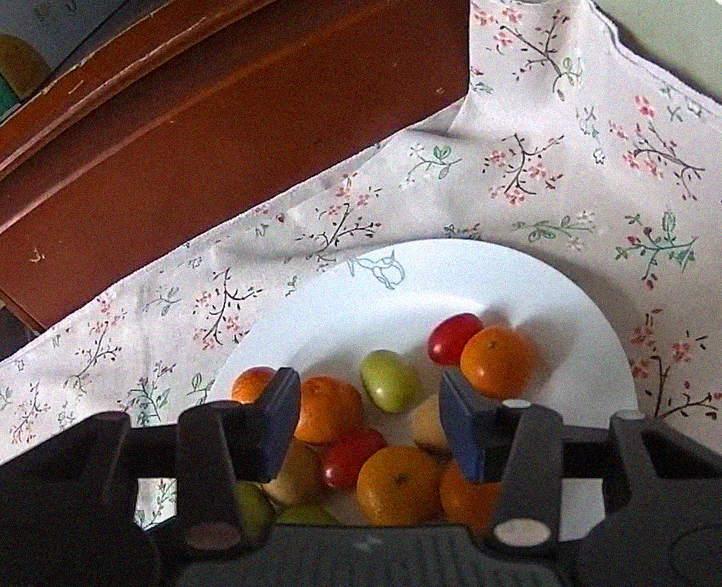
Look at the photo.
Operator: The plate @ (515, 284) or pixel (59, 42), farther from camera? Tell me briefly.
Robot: Pixel (59, 42), I'd say.
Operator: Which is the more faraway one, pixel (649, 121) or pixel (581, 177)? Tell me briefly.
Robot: It's pixel (581, 177).
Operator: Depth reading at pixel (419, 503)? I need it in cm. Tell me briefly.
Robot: About 18.0 centimetres from the camera.
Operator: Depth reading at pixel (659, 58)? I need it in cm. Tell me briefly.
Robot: About 18.2 centimetres.
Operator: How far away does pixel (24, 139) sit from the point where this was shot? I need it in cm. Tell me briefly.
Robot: I'd estimate 26.6 centimetres.
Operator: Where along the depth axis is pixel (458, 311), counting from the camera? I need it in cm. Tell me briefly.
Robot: It's about 24.8 centimetres away.
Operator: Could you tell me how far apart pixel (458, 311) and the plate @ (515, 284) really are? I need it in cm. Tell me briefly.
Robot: It's about 3.0 centimetres.
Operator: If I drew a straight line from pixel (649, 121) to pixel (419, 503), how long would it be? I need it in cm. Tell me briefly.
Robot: Roughly 17.9 centimetres.
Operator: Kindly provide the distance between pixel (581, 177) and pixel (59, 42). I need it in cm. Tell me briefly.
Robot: Roughly 35.5 centimetres in a straight line.
